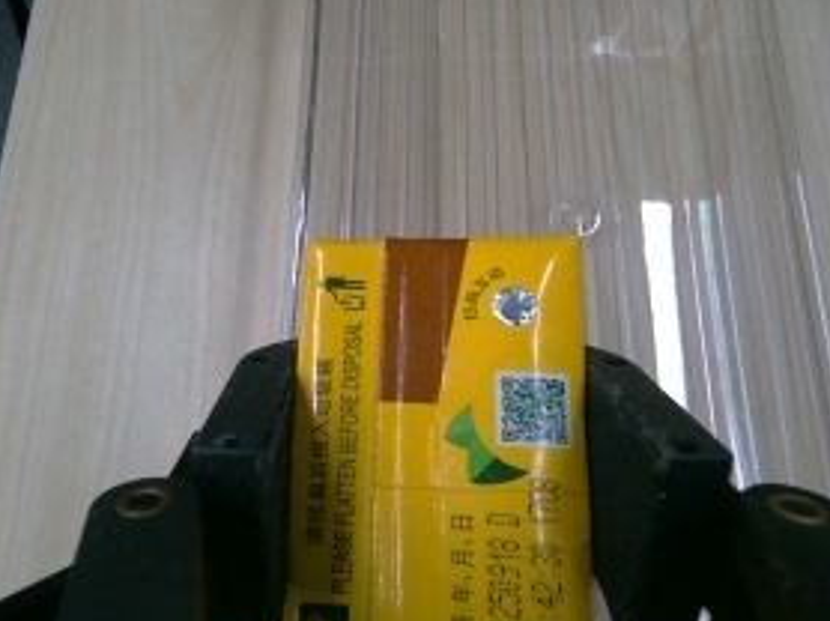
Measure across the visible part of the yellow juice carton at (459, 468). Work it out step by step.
Real span ~ 3.3 cm
Edge pixels: (294, 468), (583, 468)
Span in pixels = 583 - 294 = 289 px
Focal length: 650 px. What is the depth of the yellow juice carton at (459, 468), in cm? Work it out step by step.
Depth = focal length * real span / span in pixels = 650 * 3.3 / 289 = 7.4 cm
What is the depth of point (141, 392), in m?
0.211
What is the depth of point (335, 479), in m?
0.073
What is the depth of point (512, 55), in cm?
23.9
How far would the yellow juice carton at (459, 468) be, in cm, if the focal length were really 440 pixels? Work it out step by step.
Depth = focal length * real span / span in pixels = 440 * 3.3 / 289 = 5.0 cm
